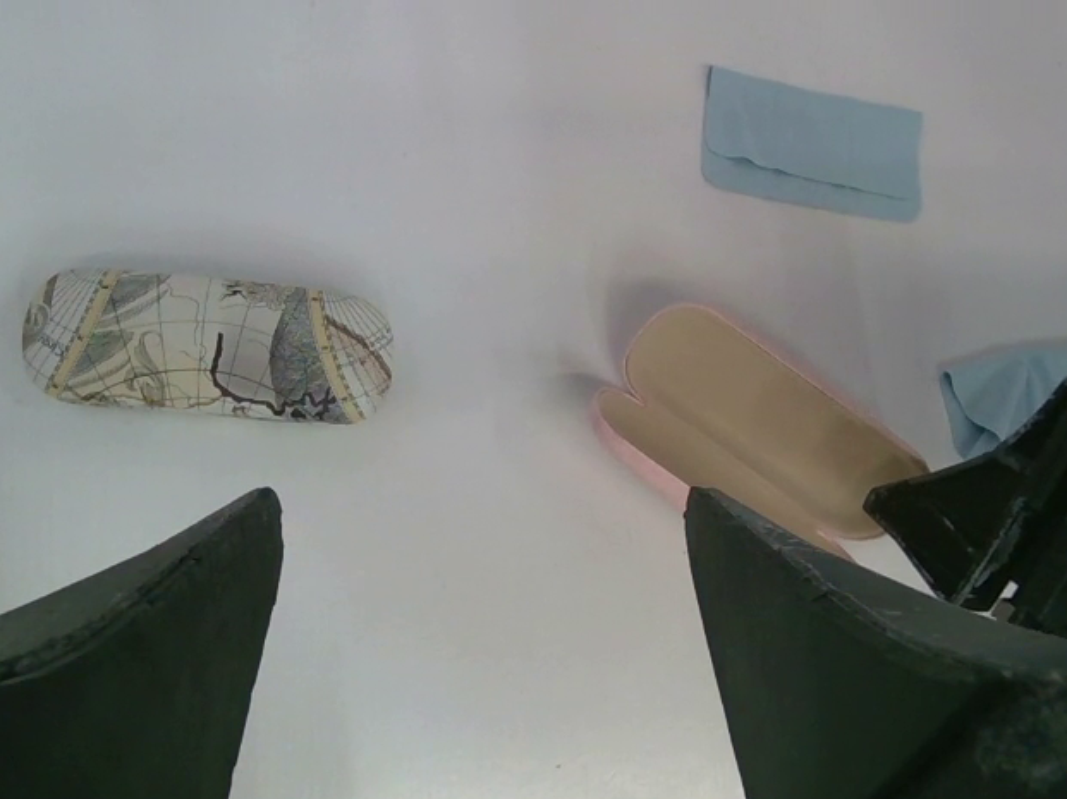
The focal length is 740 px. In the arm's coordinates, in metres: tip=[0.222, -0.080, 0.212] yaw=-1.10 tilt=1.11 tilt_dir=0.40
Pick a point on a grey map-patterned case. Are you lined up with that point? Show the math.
Grey map-patterned case: pixel (141, 339)
Where the gripper would land if lowered vertically: (423, 553)
Error right in the picture ≈ -0.123 m
Error up in the picture ≈ 0.087 m
Picture right, in the arm's axes = (cos(yaw), sin(yaw)) = (cos(-1.10), sin(-1.10)) = (0.454, -0.891)
Picture up, in the arm's axes = (-sin(yaw), cos(yaw)) = (0.891, 0.454)
Move = error right · picture right + error up · picture up = -0.123 · (0.454, -0.891) + 0.087 · (0.891, 0.454) = (0.022, 0.149) m
Goal = tip + move = (0.222, -0.080) + (0.022, 0.149) = (0.244, 0.069) m
Distance to move = √(0.022² + 0.149²) = 0.151 m
Lined up (within 0.02 m)? 0.151 ≥ 0.02, so no
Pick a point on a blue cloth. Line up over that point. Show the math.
Blue cloth: pixel (804, 146)
Where the gripper would land if lowered vertically: (423, 553)
Error right in the picture ≈ 0.218 m
Error up in the picture ≈ 0.234 m
Picture right, in the arm's axes = (cos(yaw), sin(yaw)) = (cos(-1.10), sin(-1.10)) = (0.454, -0.891)
Picture up, in the arm's axes = (-sin(yaw), cos(yaw)) = (0.891, 0.454)
Move = error right · picture right + error up · picture up = 0.218 · (0.454, -0.891) + 0.234 · (0.891, 0.454) = (0.307, -0.088) m
Goal = tip + move = (0.222, -0.080) + (0.307, -0.088) = (0.529, -0.168) m
Distance to move = √(0.307² + (-0.088)²) = 0.319 m
Lined up before the move (within 0.02 m)? 0.319 ≥ 0.02, so no
